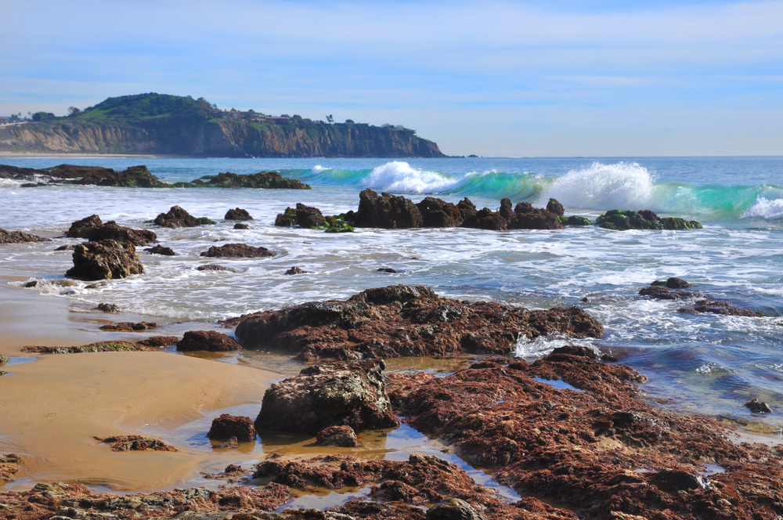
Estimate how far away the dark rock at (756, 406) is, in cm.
516.0
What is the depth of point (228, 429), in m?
4.34
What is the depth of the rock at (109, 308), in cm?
827.3
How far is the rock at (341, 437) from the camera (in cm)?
435.2
